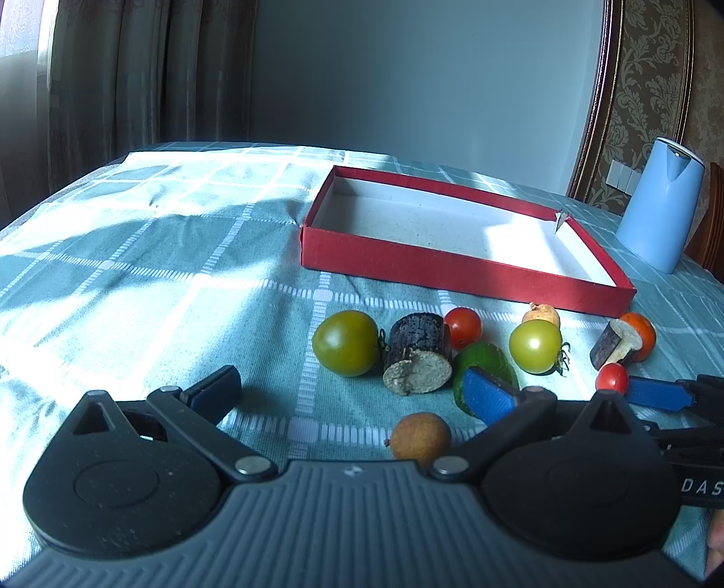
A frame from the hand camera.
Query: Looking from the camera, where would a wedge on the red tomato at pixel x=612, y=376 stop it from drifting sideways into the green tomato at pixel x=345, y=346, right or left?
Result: left
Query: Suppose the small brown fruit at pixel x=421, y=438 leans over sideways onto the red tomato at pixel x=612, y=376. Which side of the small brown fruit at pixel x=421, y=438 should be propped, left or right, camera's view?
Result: right
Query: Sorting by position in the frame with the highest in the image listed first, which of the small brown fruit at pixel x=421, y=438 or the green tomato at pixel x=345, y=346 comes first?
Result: the green tomato
